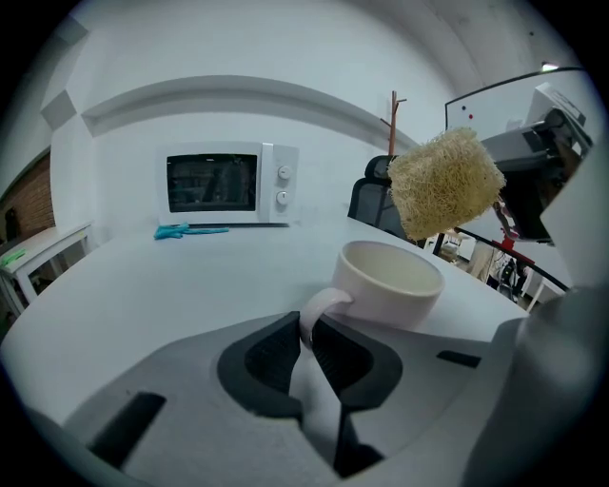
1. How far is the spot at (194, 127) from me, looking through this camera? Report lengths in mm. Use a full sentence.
In this image, the depth of the spot at (194, 127) is roughly 555 mm.
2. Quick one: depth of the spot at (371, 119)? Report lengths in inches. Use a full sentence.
From the viewpoint of this photo, the spot at (371, 119) is 29.4 in away.
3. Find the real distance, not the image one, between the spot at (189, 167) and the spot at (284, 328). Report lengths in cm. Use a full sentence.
The direct distance between the spot at (189, 167) and the spot at (284, 328) works out to 45.7 cm.
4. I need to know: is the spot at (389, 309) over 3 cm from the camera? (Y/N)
Y
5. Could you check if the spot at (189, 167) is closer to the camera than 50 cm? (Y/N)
Y
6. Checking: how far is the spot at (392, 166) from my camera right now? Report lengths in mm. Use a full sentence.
The spot at (392, 166) appears at a camera distance of 104 mm.
